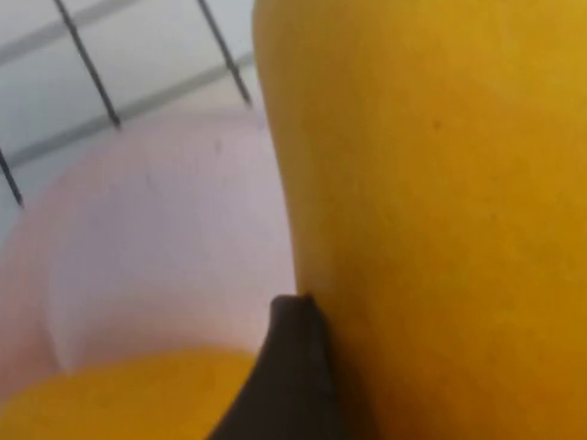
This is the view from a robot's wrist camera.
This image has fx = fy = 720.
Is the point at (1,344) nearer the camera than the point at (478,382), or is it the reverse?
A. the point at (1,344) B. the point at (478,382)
B.
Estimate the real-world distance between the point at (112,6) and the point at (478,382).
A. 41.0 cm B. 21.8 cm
B.
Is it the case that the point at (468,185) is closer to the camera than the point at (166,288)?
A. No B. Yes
B.
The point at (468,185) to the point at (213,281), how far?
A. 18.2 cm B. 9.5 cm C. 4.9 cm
A.
